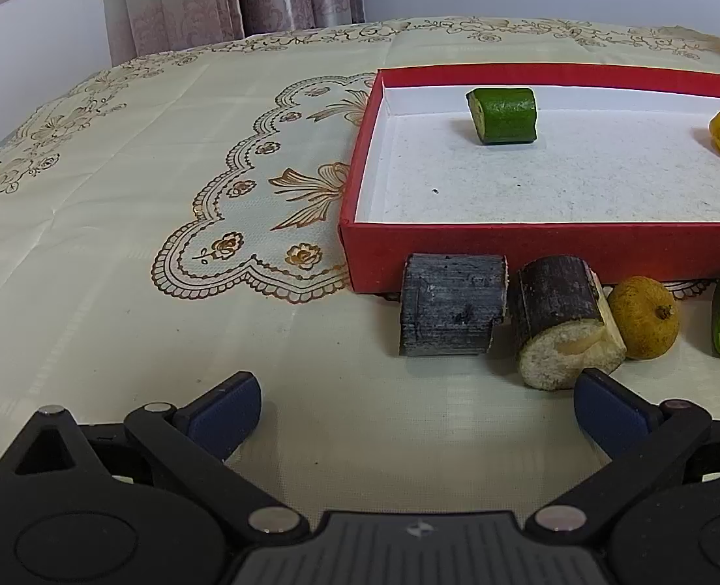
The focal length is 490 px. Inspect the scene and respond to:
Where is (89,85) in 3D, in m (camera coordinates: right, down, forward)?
(-0.373, -0.266, 0.543)

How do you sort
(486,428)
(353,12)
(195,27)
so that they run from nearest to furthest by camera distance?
(486,428) < (195,27) < (353,12)

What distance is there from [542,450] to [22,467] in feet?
0.449

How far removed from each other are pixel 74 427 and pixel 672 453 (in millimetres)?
116

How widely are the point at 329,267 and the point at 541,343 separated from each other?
0.106 metres

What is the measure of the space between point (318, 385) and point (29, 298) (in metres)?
0.184

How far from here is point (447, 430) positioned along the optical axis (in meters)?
0.147

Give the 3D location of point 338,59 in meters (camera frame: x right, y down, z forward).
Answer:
(-0.025, -0.228, 0.443)

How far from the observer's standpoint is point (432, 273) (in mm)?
154

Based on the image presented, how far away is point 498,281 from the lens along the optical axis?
14.8cm

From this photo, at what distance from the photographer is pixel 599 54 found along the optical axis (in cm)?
40.2

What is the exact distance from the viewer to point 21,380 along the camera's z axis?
18.4 centimetres

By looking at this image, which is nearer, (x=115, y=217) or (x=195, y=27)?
(x=115, y=217)

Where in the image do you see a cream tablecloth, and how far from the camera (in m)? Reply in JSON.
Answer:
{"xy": [97, 217], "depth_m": 0.279}

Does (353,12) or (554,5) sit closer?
(554,5)

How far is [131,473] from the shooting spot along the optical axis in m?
0.092

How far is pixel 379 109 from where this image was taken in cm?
29.2

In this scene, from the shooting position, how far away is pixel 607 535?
59mm
